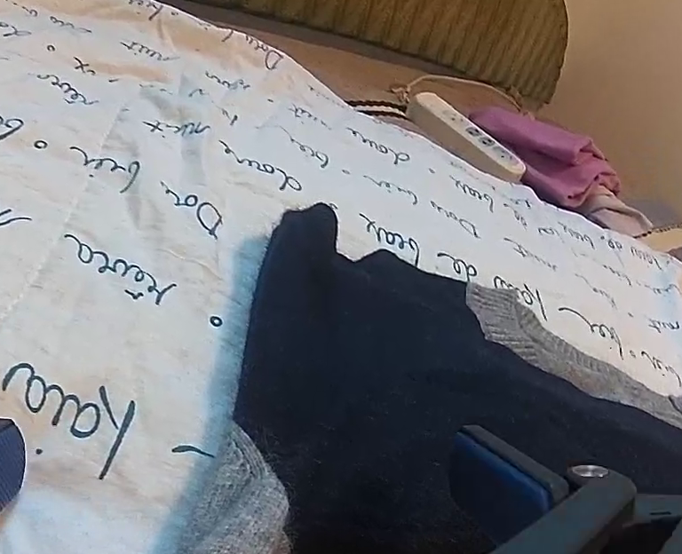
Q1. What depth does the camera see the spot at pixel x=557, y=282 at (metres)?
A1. It's 0.413 m away.

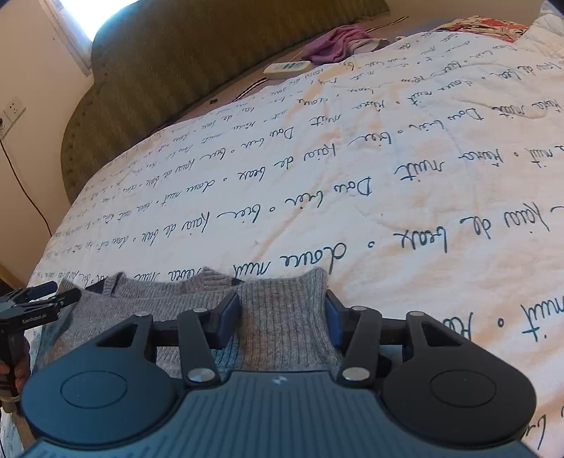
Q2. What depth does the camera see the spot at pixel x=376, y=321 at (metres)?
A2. It's 0.085 m away.

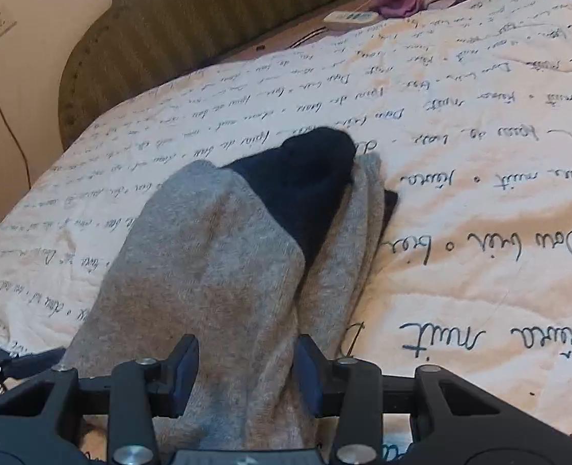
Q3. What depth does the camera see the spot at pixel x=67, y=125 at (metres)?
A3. It's 1.039 m away.

